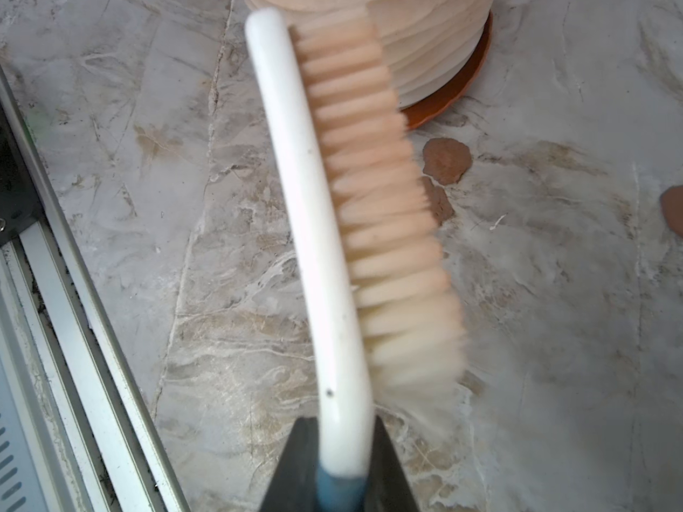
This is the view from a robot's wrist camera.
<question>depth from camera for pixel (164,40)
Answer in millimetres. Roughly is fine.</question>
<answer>373 mm</answer>
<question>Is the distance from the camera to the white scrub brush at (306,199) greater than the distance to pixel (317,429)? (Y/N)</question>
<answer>N</answer>
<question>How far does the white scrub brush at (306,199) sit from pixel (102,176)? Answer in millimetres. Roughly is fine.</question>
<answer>363 mm</answer>
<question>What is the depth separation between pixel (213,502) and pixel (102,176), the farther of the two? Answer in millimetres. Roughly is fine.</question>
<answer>71 mm</answer>
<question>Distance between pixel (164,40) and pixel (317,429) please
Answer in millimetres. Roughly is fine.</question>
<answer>422 mm</answer>
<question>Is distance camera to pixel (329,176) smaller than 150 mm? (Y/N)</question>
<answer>Y</answer>
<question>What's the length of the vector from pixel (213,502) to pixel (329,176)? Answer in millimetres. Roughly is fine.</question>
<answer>284 mm</answer>
